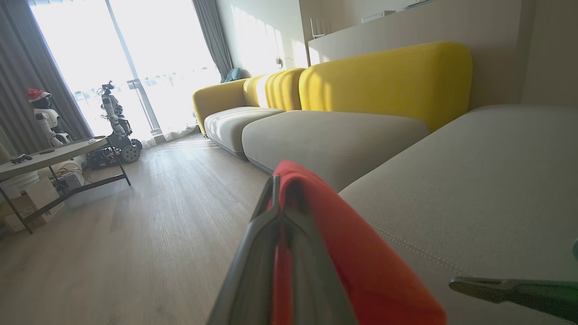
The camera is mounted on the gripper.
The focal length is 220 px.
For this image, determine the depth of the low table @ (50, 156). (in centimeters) 154.2 centimeters
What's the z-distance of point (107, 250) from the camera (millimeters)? 1164 millimeters
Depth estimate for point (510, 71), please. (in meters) 0.976 meters
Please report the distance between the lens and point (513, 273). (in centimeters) 31.5 centimeters
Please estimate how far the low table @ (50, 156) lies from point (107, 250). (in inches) 39.1 inches
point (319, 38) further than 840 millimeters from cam Yes
